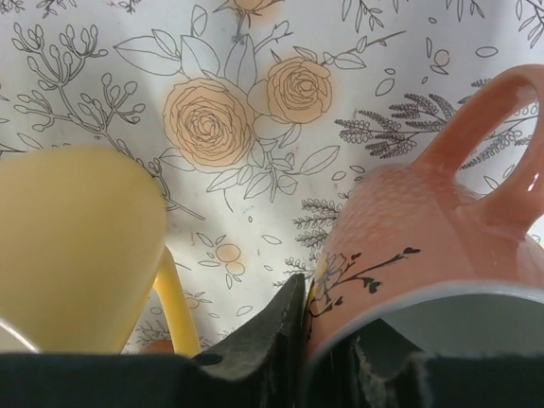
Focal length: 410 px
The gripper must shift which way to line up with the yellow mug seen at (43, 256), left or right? left
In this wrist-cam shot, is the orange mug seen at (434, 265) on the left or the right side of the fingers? right
